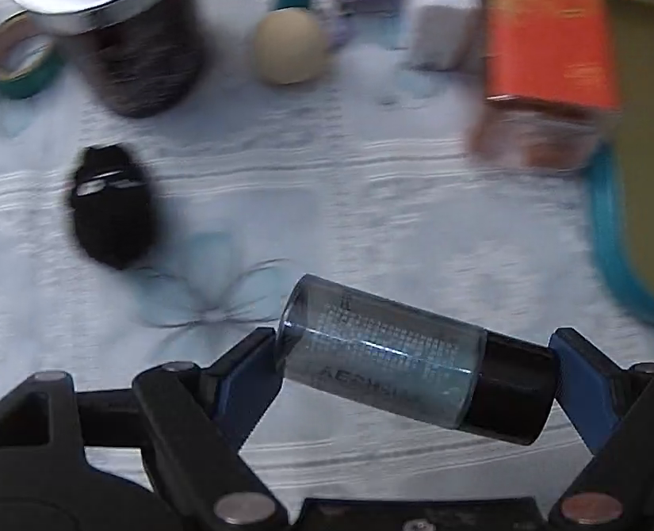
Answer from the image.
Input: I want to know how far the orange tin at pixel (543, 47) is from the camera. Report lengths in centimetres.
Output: 22
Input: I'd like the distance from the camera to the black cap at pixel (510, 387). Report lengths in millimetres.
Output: 133
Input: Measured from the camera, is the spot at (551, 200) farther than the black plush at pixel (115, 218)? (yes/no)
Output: yes
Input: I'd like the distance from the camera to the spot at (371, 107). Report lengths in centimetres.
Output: 29
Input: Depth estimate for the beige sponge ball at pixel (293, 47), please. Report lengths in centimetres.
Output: 26
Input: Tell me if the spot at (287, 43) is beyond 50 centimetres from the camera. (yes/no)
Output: no
